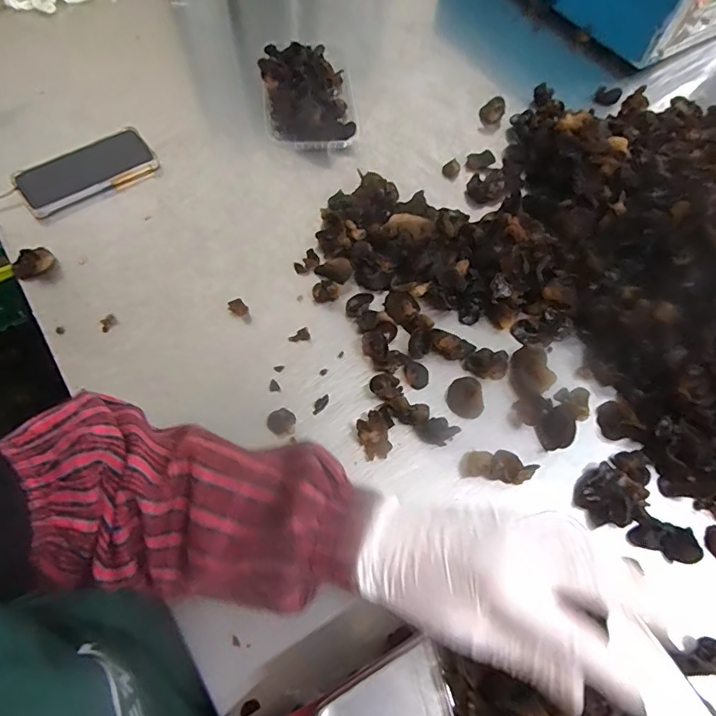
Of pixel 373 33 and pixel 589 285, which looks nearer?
pixel 589 285

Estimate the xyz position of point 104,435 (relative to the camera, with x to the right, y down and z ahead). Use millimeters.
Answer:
(-160, 49, 305)

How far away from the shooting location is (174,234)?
1.941 ft

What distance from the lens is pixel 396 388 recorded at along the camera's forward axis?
0.497 meters

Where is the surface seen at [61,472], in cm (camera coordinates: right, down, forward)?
(-17.4, 6.7, 28.4)

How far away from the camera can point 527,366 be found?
524 mm

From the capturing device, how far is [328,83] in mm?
710

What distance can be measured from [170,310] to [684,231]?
581mm

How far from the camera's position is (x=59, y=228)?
1.982 ft

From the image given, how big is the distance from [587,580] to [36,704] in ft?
0.848

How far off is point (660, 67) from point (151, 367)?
926 mm

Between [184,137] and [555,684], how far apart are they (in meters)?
0.732

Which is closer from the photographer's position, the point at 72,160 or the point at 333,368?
the point at 333,368

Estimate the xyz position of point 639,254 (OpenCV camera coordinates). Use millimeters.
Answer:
(323, -118, 555)

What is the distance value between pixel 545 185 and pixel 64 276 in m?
0.609

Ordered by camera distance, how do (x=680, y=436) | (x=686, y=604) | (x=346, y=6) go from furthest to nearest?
1. (x=346, y=6)
2. (x=680, y=436)
3. (x=686, y=604)

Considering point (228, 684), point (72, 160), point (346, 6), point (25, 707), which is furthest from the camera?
point (346, 6)

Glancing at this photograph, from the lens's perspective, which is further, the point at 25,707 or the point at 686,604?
the point at 686,604

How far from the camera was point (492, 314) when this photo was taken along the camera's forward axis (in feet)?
1.828

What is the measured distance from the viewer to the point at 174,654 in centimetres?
41.7

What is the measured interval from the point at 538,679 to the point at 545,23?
3.303ft

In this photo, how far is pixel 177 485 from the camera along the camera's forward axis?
0.301 metres

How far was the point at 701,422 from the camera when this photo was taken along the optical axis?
1.615ft
